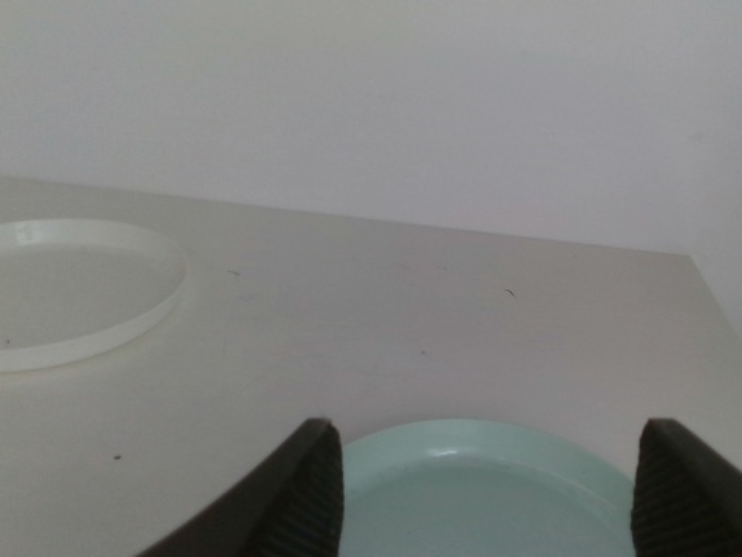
What's the distance from the claw tips to the mint bowl near (481, 494)?
A: 6 in
B: 9 in
C: 15 in
D: 3 in
B
